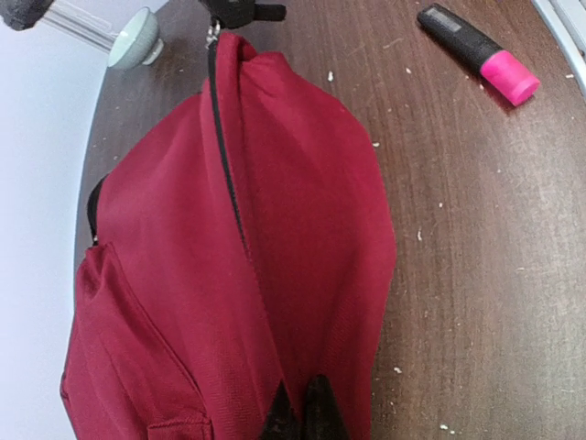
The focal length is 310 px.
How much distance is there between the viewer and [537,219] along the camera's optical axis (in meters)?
0.145

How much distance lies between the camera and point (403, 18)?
203mm

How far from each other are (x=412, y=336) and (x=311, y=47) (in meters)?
0.248

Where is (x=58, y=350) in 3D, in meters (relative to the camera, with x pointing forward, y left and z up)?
(0.417, 0.448, -0.223)

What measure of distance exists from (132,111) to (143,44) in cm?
10.6

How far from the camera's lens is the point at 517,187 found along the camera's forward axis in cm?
15.2

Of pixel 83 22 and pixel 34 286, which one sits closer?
pixel 34 286

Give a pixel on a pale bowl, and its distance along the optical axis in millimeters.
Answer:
[137, 41], 341 millimeters

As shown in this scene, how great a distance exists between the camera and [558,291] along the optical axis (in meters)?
0.132

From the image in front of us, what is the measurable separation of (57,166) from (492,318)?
0.695 metres

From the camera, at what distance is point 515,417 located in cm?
13.1

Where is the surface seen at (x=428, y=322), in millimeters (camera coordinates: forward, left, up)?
(170, -78, -56)

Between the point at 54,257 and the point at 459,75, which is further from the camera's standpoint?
the point at 54,257

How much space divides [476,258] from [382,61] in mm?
159

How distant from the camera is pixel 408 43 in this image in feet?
0.651

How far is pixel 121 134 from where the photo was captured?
0.413m

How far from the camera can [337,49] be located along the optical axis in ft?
0.756

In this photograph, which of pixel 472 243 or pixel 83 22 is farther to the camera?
pixel 83 22
